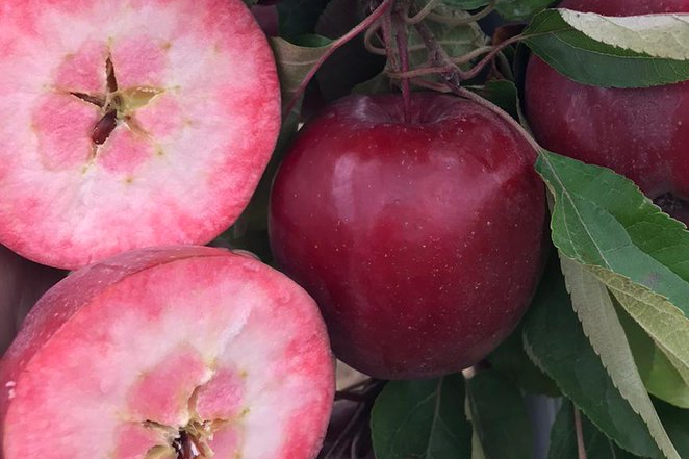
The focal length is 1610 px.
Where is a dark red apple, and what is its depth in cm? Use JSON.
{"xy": [410, 229], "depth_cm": 41.2}
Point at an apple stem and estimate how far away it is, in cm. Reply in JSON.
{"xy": [336, 46], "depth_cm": 42.8}
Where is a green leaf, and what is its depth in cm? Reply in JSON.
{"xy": [677, 303], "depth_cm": 39.2}
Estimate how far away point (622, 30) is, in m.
0.40
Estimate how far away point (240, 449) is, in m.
0.40
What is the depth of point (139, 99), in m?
0.42
